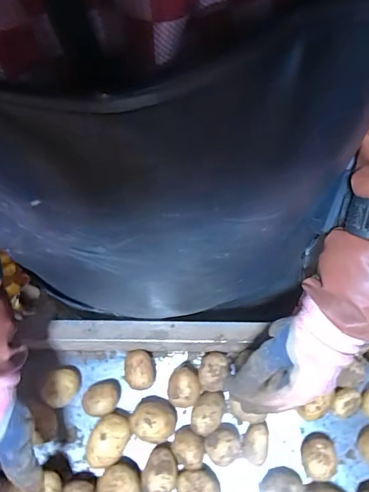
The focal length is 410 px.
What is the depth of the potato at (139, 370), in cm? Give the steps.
Edge pixels: (139, 349), (139, 390)
Real size ~ 5.0 cm
Apparent size = 390 - 349 = 41 px
Depth = focal length * real size / apparent size = 410 * 5.0 / 41 = 50.0 cm
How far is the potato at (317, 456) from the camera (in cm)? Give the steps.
Edge pixels: (319, 432), (319, 480)
Real size ~ 5.5 cm
Apparent size = 480 - 432 = 48 px
Depth = focal length * real size / apparent size = 410 * 5.5 / 48 = 47.0 cm
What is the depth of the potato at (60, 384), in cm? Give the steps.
Edge pixels: (61, 368), (61, 408)
Real size ~ 4.8 cm
Apparent size = 408 - 368 = 40 px
Depth = focal length * real size / apparent size = 410 * 4.8 / 40 = 49.2 cm
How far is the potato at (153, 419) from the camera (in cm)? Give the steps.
Edge pixels: (154, 395), (154, 443)
Real size ~ 5.6 cm
Apparent size = 443 - 395 = 48 px
Depth = focal length * real size / apparent size = 410 * 5.6 / 48 = 47.8 cm
